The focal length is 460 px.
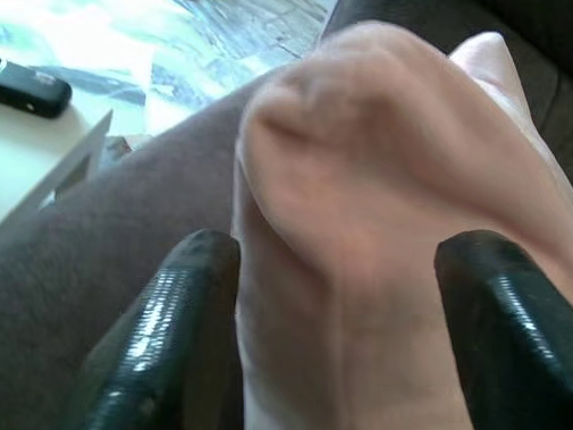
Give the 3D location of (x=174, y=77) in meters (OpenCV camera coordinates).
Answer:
(-0.355, -0.437, 1.491)

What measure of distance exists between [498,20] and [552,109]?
0.124 meters

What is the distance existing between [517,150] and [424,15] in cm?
45.8

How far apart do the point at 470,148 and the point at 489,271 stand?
0.073 m

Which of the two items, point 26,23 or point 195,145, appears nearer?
point 195,145

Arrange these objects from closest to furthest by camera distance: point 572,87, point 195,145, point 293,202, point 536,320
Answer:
point 536,320 → point 293,202 → point 195,145 → point 572,87

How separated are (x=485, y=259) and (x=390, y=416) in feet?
0.273

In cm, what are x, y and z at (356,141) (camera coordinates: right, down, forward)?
(2.0, -2.1, 13.2)

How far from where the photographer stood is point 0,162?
599mm

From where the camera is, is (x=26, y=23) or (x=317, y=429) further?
(x=26, y=23)

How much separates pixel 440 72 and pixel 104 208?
256mm

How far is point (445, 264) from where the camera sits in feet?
0.322

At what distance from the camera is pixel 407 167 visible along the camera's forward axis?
0.135m

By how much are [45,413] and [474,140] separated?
218 mm

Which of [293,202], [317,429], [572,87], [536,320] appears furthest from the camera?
[572,87]

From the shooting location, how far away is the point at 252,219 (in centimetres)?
13.9

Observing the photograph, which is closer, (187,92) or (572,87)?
(572,87)

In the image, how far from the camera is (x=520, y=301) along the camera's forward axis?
66 mm

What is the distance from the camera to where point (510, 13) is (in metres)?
0.530

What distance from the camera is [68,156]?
0.662 m

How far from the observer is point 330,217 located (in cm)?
13.0

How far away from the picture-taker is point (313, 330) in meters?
0.140

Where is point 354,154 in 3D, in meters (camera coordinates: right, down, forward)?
(0.020, -0.017, 0.133)
